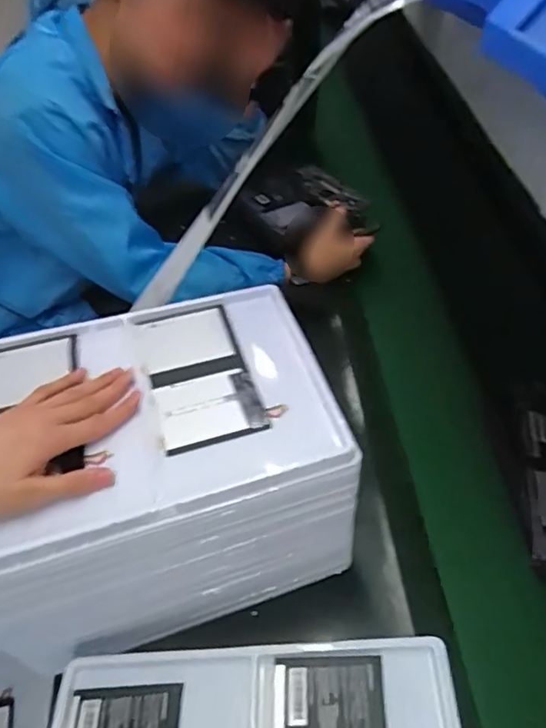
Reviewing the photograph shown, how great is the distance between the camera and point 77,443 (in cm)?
49.9

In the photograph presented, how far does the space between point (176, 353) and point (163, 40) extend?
1.702 feet

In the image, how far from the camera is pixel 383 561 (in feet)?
2.085

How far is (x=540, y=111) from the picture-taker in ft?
1.161

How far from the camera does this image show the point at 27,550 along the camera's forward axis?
0.446m

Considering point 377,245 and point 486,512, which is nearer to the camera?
point 486,512

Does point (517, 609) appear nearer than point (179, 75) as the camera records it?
Yes

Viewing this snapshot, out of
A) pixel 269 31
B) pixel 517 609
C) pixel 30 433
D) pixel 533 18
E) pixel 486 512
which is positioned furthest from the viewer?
pixel 269 31

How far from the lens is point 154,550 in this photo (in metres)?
0.486

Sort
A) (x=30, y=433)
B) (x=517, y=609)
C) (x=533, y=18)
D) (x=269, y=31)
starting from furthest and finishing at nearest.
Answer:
(x=269, y=31) > (x=517, y=609) > (x=30, y=433) > (x=533, y=18)

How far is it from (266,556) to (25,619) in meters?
0.209

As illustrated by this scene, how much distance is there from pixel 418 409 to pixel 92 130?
57.1 centimetres

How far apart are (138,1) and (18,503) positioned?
2.251ft

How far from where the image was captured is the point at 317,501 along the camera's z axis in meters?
0.514

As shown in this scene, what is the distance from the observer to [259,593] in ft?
1.979

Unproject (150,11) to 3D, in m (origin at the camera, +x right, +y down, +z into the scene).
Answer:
(-0.161, -0.473, 0.832)

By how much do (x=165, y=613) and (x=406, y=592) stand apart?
0.251m

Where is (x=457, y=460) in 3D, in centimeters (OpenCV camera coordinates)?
(24.0, 12.6, 73.7)

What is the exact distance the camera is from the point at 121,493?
482mm

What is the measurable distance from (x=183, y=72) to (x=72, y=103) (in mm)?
191

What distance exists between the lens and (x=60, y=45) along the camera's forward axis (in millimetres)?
822

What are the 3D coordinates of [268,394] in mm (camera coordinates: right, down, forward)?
(-2, 30, 547)
